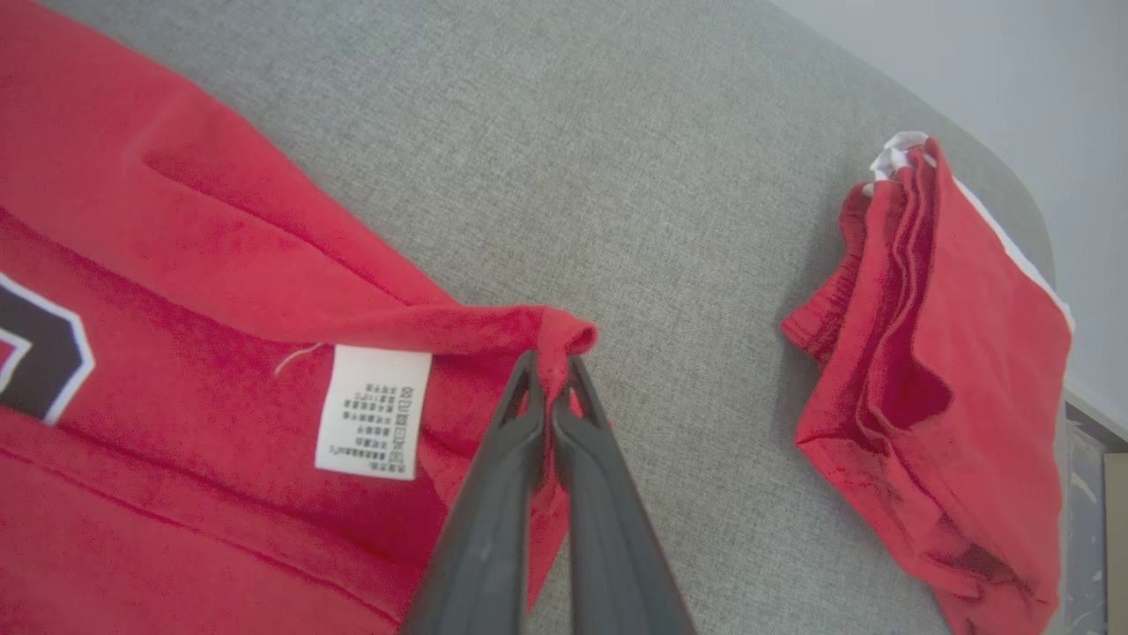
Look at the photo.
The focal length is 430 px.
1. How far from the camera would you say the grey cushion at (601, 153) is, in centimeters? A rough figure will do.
Its depth is about 17 cm.
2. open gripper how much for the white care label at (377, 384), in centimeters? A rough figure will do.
Probably around 3 cm.
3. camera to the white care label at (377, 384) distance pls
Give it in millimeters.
That's 129 mm.
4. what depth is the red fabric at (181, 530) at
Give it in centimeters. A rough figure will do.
Looks like 11 cm.
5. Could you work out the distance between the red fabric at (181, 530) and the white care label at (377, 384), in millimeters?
I'd say 62 mm.
